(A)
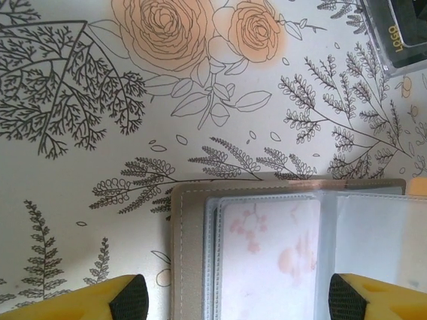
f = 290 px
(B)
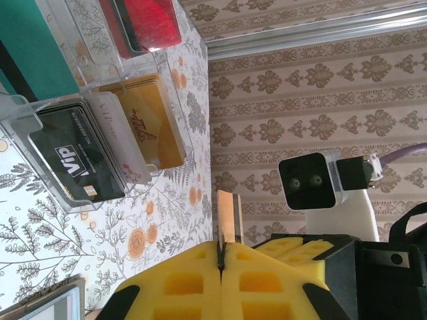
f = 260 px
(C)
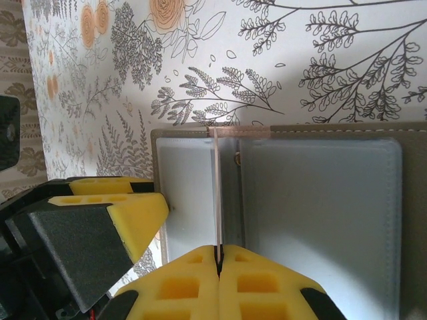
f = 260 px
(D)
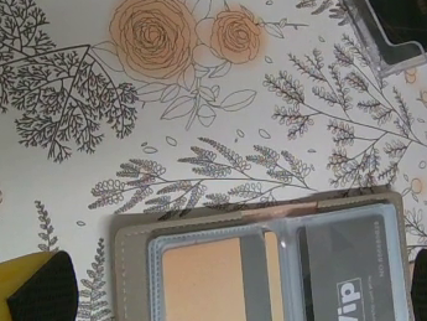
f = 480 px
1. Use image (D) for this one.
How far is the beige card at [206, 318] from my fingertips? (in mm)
It measures 113 millimetres.
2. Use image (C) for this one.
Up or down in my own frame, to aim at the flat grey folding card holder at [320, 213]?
Shift up, then it points at the flat grey folding card holder at [320, 213].
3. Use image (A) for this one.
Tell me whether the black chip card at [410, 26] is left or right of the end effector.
I'd say right.
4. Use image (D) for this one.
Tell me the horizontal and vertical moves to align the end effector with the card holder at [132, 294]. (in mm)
42 millimetres to the left and 77 millimetres down.
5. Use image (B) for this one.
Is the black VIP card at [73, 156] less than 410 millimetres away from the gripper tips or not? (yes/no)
yes
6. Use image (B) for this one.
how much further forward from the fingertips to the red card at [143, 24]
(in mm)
About 170 millimetres.
